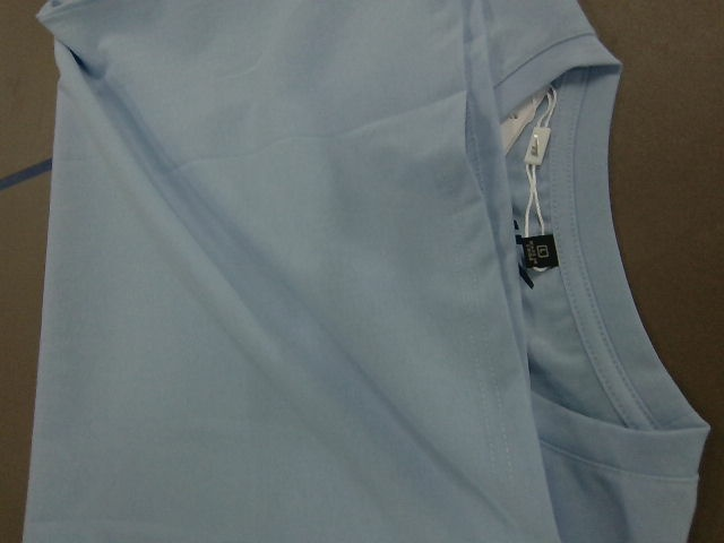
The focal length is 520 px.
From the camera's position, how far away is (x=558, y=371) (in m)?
0.228

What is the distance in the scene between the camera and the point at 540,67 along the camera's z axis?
256mm

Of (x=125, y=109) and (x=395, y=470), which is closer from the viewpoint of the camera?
(x=395, y=470)

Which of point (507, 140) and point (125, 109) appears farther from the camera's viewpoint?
point (125, 109)

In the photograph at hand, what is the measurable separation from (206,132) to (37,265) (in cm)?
16.1

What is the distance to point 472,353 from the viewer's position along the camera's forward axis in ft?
0.791

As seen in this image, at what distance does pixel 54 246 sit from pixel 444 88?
0.285m

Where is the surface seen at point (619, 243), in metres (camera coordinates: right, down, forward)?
(0.112, -0.011, 0.229)

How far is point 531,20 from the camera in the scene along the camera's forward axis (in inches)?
10.34

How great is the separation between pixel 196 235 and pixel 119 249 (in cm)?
6.3

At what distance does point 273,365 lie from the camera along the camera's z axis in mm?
281

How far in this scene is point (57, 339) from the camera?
34.7 cm

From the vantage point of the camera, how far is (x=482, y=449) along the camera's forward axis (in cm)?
23.1

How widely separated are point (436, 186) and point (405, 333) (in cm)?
7.6

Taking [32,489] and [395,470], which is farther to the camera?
[32,489]

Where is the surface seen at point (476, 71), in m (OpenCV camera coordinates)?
(0.058, -0.102, 0.269)

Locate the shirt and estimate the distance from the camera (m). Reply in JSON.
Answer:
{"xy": [283, 283], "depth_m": 0.288}

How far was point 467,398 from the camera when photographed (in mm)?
238
